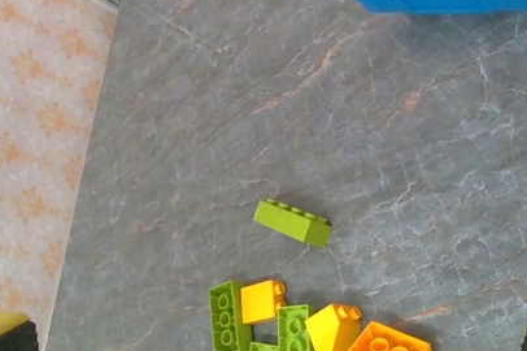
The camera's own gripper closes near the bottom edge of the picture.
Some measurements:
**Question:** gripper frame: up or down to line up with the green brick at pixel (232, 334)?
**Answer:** down

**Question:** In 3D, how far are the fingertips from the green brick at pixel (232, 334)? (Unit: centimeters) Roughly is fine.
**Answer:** 39 cm

